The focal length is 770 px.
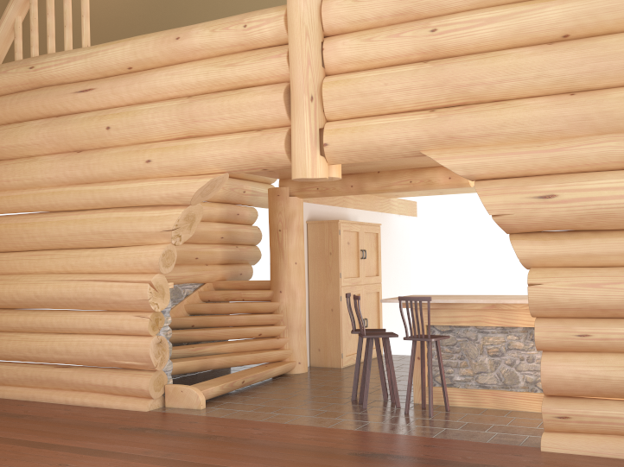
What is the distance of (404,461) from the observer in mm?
6509

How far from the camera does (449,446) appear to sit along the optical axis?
701 centimetres

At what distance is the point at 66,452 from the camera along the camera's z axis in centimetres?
693

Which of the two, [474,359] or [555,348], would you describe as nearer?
[555,348]

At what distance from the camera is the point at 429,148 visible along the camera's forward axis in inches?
297

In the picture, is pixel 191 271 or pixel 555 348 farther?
pixel 191 271

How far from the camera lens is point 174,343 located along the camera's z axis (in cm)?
1149

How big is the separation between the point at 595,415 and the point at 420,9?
163 inches

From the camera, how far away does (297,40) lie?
316 inches

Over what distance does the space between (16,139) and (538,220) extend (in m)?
6.70

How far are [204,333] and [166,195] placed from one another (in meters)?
2.94

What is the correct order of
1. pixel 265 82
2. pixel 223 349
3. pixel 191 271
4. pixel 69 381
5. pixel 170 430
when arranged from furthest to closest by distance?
pixel 191 271 > pixel 223 349 > pixel 69 381 > pixel 265 82 > pixel 170 430

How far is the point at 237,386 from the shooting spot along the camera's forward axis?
10.0 metres

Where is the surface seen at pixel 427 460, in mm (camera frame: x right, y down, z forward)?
(987, 1947, 6528)

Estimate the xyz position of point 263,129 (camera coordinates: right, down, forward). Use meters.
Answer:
(-0.54, -1.15, 8.48)

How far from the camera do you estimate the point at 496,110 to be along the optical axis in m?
7.20

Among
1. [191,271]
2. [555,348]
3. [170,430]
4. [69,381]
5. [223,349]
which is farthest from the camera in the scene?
[191,271]

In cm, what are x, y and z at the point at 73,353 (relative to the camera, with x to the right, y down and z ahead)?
(-299, 150, 943)

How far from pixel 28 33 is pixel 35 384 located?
4.92 metres

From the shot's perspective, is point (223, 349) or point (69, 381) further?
point (223, 349)

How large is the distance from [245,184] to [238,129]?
4655 millimetres

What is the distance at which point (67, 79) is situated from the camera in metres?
9.78

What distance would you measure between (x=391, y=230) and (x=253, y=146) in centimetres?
824
